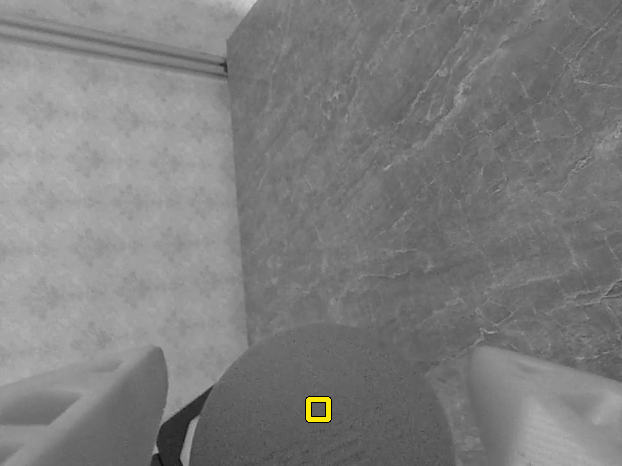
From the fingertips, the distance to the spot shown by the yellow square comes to 0.017 m.
